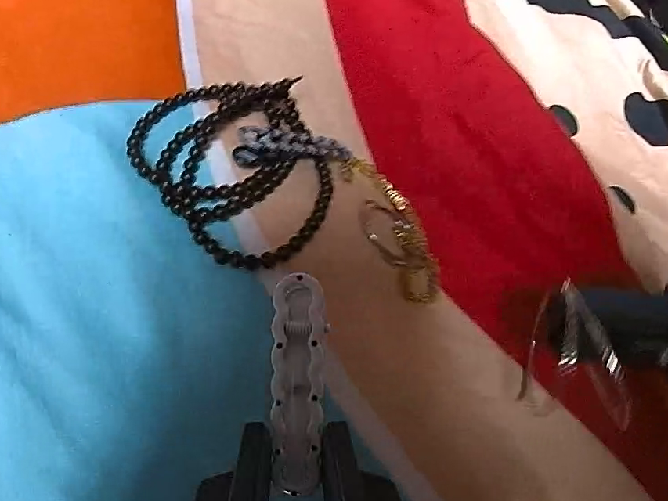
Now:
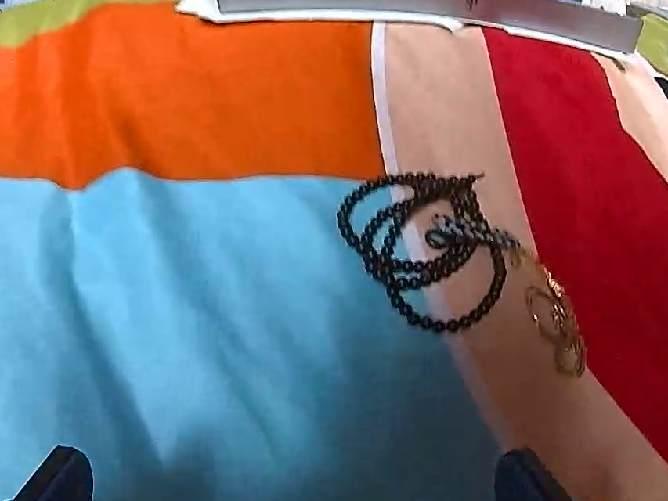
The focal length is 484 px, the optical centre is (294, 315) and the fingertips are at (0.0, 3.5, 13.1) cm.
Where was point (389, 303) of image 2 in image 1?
[192, 241]
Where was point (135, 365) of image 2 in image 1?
out of view
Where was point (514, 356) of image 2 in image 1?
[348, 287]
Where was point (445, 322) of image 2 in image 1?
[258, 256]
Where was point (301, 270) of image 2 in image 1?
[90, 216]
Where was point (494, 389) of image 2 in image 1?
[326, 330]
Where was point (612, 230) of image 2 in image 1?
[464, 134]
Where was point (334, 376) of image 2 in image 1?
[134, 342]
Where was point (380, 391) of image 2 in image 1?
[190, 353]
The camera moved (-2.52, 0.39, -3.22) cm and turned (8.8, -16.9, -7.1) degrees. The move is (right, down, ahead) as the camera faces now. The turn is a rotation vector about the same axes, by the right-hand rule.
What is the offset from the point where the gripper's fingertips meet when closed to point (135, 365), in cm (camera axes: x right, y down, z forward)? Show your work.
In image 1: out of view, so can't triangulate
Depth ≈ 18.3 cm
Right of the camera ≈ -6.2 cm
Down from the camera ≈ 2.0 cm
From the fingertips = (right, down, depth) − fingertips = (-6.2, 2.0, 18.3) − (0.0, 3.5, 13.1) = (-6.2, -1.5, 5.2) cm
Is that point where the fingertips would close? no
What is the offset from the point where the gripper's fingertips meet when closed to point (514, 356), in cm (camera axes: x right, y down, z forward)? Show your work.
In image 1: (348, 287)
Lens distortion: too large to triangulate
Depth ≈ 19.4 cm
Right of the camera ≈ 9.6 cm
Down from the camera ≈ 1.8 cm
From the fingertips = (right, down, depth) − fingertips = (9.6, 1.8, 19.4) − (0.0, 3.5, 13.1) = (9.6, -1.7, 6.3) cm
Is that point where the fingertips would close? no
